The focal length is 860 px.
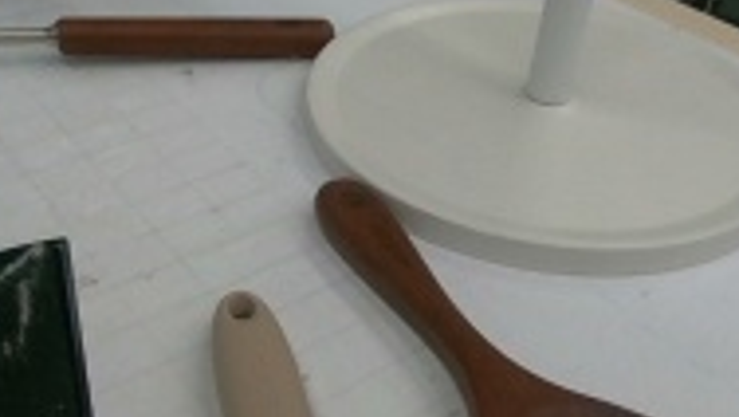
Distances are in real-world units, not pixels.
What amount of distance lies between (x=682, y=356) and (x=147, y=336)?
0.542ft

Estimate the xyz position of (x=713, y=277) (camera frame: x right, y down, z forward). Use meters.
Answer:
(0.120, 0.024, 0.294)

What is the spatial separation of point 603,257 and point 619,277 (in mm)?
11

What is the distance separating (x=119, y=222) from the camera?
0.305 metres

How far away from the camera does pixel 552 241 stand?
0.288 m

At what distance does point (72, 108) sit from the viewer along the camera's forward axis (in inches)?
14.49

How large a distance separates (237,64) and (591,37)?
17.2 cm

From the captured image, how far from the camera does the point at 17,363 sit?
3.09 inches

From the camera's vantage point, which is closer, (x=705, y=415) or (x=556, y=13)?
(x=705, y=415)

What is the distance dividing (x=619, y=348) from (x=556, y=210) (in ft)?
0.192

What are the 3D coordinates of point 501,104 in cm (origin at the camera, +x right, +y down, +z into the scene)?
(5.6, -4.4, 36.3)

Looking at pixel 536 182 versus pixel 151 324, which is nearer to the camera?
pixel 151 324

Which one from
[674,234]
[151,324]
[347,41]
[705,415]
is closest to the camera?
[705,415]

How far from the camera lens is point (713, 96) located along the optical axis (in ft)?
1.237

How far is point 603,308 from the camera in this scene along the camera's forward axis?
28.0 centimetres

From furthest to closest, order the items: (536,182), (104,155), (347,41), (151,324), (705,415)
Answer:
(347,41) > (104,155) > (536,182) > (151,324) > (705,415)

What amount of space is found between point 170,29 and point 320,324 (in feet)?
0.613

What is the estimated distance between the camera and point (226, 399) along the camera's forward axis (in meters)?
0.231

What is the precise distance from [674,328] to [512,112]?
12.2cm

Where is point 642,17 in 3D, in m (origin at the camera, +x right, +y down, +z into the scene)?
(0.146, -0.102, 0.455)

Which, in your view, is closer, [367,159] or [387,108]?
[367,159]

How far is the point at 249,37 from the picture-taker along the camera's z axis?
1.310 feet

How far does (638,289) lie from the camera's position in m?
0.287
